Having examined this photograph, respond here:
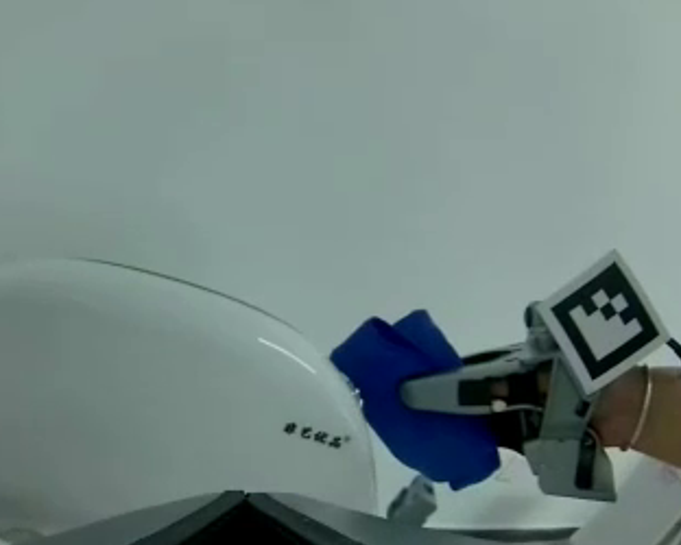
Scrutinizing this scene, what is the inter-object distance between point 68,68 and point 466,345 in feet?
2.700

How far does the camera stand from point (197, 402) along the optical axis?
185 mm

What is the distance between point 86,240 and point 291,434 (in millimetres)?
431

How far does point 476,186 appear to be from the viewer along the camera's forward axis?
576 millimetres

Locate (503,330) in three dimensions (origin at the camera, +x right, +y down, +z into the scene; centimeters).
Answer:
(33.6, 10.8, 67.9)

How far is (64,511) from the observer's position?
0.132 meters

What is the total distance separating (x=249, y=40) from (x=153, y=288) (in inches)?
16.17

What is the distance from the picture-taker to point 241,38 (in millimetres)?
412

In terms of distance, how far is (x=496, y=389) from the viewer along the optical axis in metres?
0.231

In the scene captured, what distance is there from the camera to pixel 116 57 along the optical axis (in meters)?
0.361

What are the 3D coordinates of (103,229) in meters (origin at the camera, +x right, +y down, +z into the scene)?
(-0.341, -0.077, 0.408)

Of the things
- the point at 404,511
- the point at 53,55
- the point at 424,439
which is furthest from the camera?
the point at 404,511

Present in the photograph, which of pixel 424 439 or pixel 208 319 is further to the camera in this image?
pixel 424 439

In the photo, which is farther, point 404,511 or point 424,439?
point 404,511

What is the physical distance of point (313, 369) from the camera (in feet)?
0.718

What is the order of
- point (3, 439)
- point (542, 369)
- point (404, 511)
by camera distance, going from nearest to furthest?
point (3, 439)
point (542, 369)
point (404, 511)

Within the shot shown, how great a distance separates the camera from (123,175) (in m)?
0.402

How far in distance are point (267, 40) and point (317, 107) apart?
118 mm

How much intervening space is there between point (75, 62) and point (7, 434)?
49.5 cm

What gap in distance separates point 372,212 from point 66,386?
0.471m

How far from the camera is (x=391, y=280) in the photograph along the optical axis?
0.577m

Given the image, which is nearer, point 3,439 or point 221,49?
point 3,439

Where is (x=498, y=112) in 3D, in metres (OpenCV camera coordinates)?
(0.274, -0.270, 0.554)
